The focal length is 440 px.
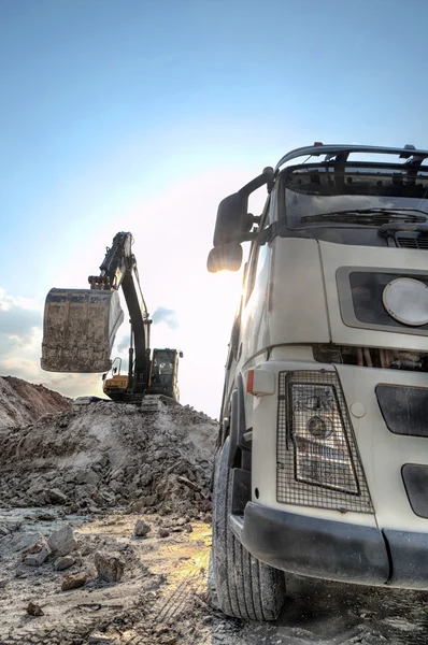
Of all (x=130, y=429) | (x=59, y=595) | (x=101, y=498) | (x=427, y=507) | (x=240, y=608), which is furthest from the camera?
(x=130, y=429)

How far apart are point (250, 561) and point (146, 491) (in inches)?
300

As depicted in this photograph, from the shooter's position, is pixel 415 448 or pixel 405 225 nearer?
pixel 415 448

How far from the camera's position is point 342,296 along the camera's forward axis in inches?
84.5

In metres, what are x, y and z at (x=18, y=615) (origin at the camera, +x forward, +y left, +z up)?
(2.81, 1.25, -1.88)

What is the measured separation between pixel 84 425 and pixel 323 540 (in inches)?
471

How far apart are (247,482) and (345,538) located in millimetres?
659

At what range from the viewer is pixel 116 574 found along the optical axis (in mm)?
3502

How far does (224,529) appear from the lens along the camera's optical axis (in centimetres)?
249

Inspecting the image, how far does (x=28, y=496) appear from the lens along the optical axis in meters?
9.12

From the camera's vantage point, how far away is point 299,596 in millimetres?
2887

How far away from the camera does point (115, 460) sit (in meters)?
11.2

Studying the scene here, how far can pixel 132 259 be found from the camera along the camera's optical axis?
1266 centimetres

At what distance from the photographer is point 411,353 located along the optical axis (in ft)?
6.74

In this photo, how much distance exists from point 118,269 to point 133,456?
473cm

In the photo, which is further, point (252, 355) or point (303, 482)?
point (252, 355)

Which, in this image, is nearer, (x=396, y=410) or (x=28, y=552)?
(x=396, y=410)

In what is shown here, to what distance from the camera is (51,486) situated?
975 cm

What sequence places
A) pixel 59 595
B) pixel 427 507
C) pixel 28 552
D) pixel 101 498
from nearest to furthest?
pixel 427 507 < pixel 59 595 < pixel 28 552 < pixel 101 498

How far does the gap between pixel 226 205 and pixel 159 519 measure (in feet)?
17.9

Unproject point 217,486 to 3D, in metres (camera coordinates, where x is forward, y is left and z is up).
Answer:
(2.71, -0.02, -1.01)

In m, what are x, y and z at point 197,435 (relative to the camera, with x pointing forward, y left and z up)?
(13.05, 0.50, -3.38)

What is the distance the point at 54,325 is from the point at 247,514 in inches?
295
